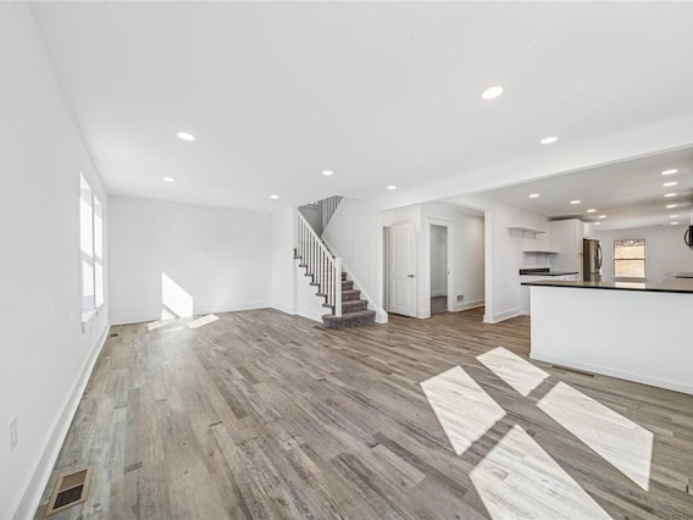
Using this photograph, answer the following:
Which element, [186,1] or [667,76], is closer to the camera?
[186,1]

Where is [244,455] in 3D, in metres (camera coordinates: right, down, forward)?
(-0.65, 1.25, 1.85)

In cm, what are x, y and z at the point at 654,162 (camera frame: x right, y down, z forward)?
(391, -123, 367)

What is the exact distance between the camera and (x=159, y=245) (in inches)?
241

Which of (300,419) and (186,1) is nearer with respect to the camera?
(186,1)

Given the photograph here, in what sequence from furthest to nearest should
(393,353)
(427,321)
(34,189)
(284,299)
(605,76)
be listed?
(284,299)
(427,321)
(393,353)
(605,76)
(34,189)

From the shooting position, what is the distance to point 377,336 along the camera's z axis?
4802mm

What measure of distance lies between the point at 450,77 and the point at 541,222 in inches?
291

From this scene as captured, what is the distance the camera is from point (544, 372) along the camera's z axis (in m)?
3.20

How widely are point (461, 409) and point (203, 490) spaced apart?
1.92 m

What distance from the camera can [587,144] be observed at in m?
3.02

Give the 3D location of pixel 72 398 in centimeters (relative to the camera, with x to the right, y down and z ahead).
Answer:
(-226, 114, 240)

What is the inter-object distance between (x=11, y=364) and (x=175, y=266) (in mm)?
5453

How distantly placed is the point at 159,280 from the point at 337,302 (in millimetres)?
3858

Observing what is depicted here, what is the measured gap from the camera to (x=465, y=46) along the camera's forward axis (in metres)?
1.71

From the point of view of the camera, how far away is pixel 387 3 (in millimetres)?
1435

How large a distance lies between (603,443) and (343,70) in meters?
3.04

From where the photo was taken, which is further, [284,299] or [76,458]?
[284,299]

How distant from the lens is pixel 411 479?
164 cm

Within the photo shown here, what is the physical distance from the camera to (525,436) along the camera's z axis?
2.03 metres

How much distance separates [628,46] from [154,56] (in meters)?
2.85

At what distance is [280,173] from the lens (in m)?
4.17

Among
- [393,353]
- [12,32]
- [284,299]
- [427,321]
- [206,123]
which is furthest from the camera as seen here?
[284,299]
